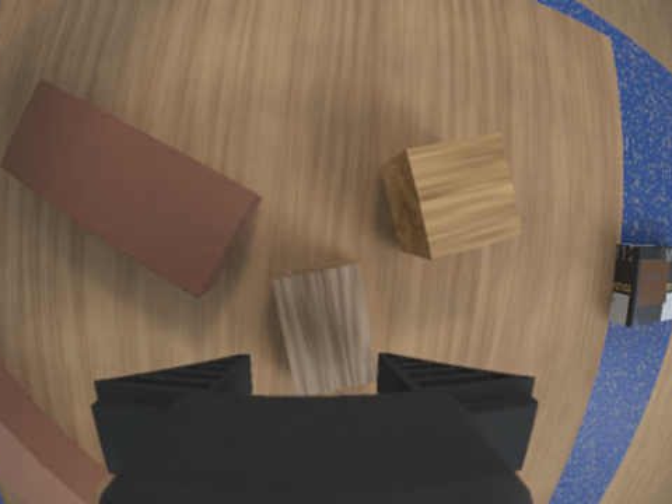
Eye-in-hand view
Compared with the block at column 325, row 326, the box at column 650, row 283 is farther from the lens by 22 mm.
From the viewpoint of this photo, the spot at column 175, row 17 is 149 mm away.
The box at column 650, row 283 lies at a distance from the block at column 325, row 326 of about 204 mm.
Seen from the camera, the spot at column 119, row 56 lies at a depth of 147 mm.
